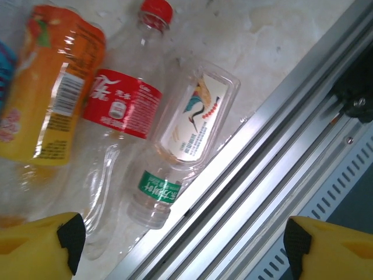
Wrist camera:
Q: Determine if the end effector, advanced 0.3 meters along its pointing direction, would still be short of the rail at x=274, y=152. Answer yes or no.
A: No.
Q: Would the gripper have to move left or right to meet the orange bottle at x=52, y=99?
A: It's left for the orange bottle at x=52, y=99.
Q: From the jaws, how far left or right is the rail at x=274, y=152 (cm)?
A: Just about 11.3 centimeters right.
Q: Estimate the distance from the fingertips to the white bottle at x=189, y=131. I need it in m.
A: My estimate: 0.116 meters.
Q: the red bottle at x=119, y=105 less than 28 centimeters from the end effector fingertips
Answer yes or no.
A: Yes.
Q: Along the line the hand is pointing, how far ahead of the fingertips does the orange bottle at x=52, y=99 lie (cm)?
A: I'd say 10.5 centimeters.
